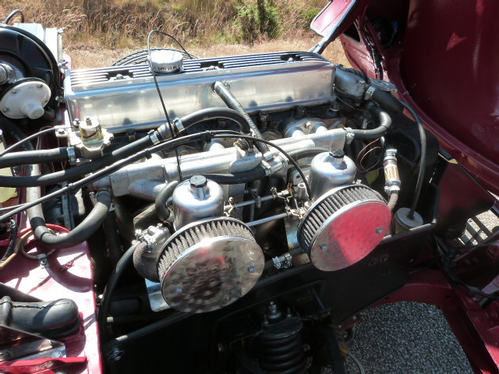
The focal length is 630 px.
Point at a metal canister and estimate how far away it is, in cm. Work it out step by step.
Location: (196, 201)
Opposite edges: (174, 214), (221, 187)
Size in pixels = √((221 - 174)² + (214 - 187)²) = 54 px
Physical size ≈ 8.1 cm
Depth = focal length · physical size / size in pixels = 630 · 8.1 / 54 = 94.5 cm
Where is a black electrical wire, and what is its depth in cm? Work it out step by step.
Location: (160, 92)
Opposite edges: (153, 29), (180, 179)
Size in pixels = √((180 - 153)² + (179 - 29)²) = 152 px
Physical size ≈ 28.0 cm
Depth = focal length · physical size / size in pixels = 630 · 28.0 / 152 = 116.1 cm
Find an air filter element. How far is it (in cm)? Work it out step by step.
Location: (209, 265)
Opposite edges: (161, 290), (254, 241)
Size in pixels = √((254 - 161)² + (290 - 241)²) = 105 px
Physical size ≈ 15.4 cm
Depth = focal length · physical size / size in pixels = 630 · 15.4 / 105 = 92.4 cm
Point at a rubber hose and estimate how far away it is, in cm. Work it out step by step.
Location: (112, 287)
Opposite edges: (100, 340), (137, 241)
Size in pixels = √((137 - 100)² + (340 - 241)²) = 106 px
Physical size ≈ 16.5 cm
Depth = focal length · physical size / size in pixels = 630 · 16.5 / 106 = 98.1 cm
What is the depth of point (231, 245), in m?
0.907
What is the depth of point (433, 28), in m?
1.374
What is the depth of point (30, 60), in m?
1.292
